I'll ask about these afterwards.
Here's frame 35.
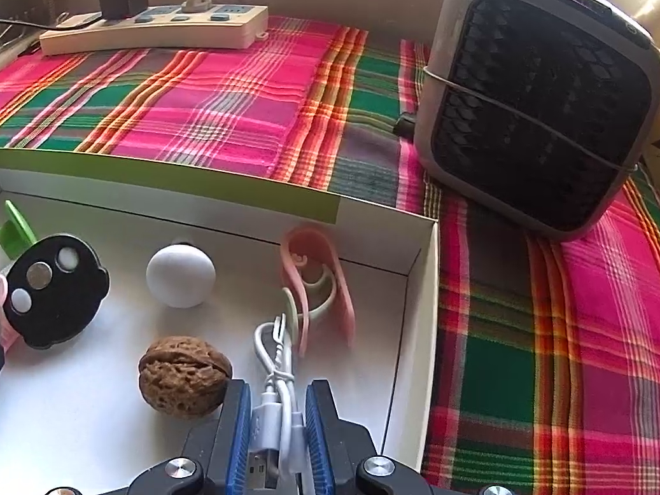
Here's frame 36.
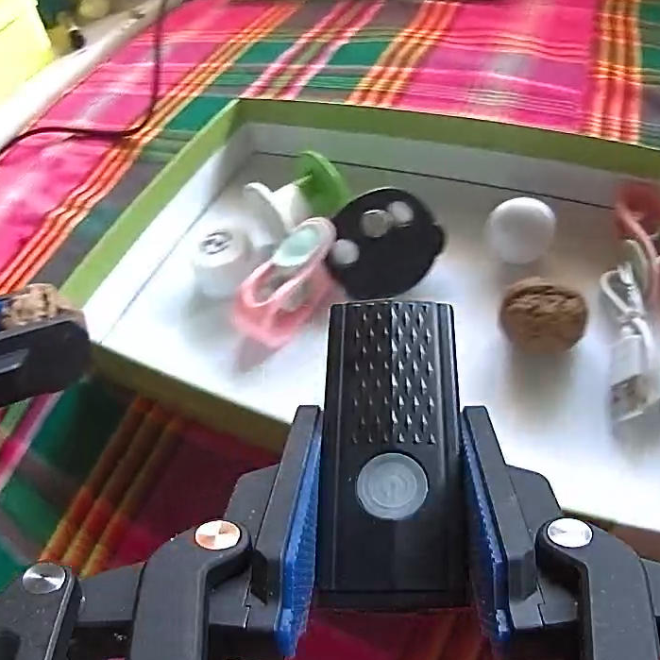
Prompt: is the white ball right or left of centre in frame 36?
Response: right

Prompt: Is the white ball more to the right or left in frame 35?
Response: left

